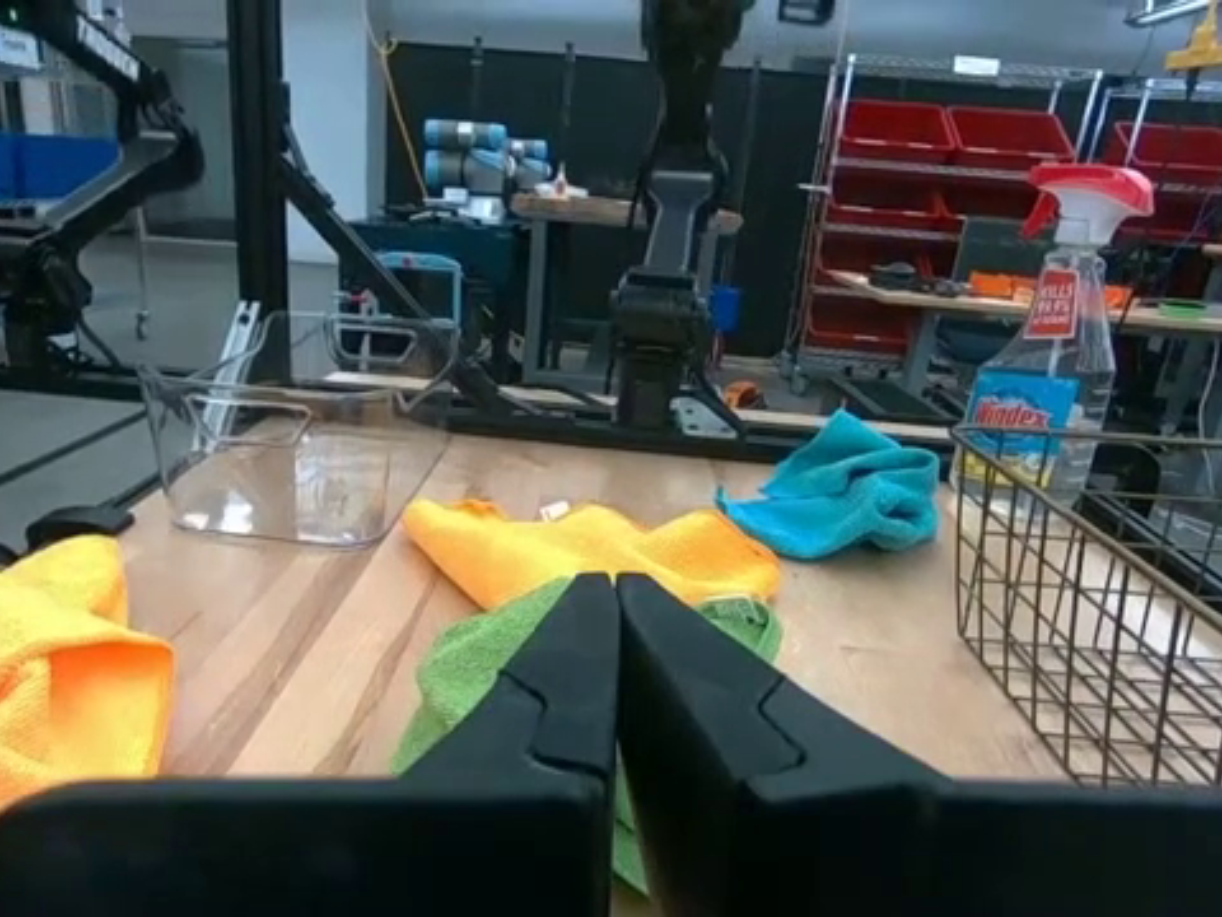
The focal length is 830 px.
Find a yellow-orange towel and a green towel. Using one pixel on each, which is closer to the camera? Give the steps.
Yellow-orange towel: at (502, 556), depth: about 47.1 cm
Green towel: at (474, 648), depth: about 31.2 cm
Compare the depths: 31.2 < 47.1
Closer: green towel
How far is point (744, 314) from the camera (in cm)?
407.9
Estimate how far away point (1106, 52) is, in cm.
363.7
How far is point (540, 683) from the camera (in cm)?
7.2
